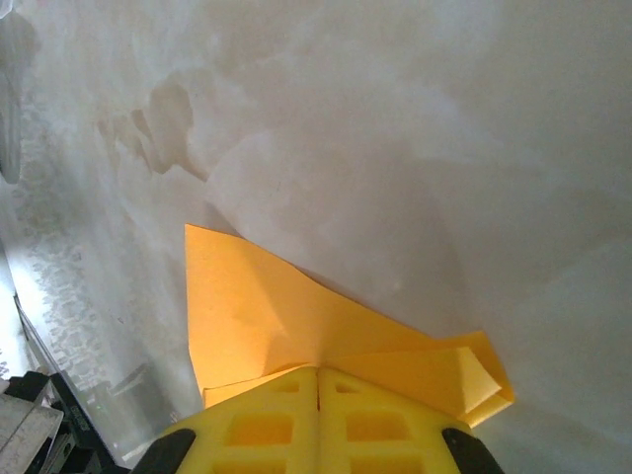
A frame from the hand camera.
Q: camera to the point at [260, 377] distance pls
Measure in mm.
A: About 111 millimetres.
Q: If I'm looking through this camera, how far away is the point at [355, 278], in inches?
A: I'd estimate 3.1 inches.
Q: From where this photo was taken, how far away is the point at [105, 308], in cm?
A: About 22.3 centimetres from the camera.
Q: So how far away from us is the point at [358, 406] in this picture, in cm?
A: Roughly 7.1 centimetres from the viewpoint.
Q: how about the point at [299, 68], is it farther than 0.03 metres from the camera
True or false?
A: true
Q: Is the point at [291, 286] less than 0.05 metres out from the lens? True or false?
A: false
